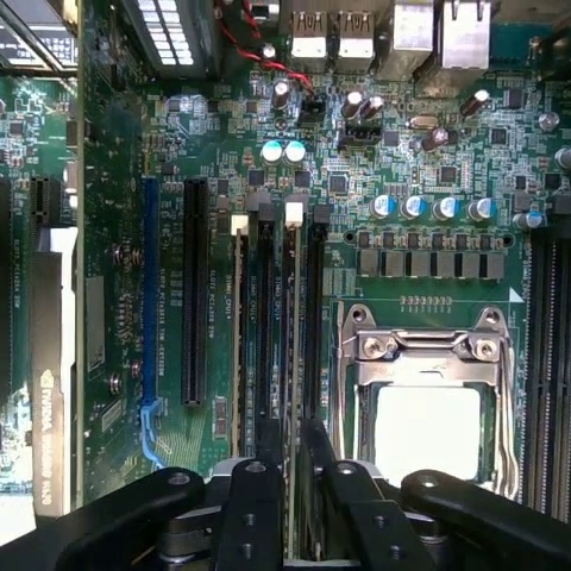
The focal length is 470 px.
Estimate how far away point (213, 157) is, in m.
0.192
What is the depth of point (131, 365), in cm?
17.0
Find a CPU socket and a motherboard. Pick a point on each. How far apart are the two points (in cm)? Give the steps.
CPU socket: at (428, 394), depth ≈ 18.9 cm
Motherboard: at (445, 142), depth ≈ 19.1 cm
Difference in the image plane ≈ 10.3 cm
Depth difference = 19.1 − 18.9 = 0.2 cm
Distance = √(difference in the image plane² + depth difference²) = √(10.3² + 0.2²) = 10.3 cm
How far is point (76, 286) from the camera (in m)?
0.124
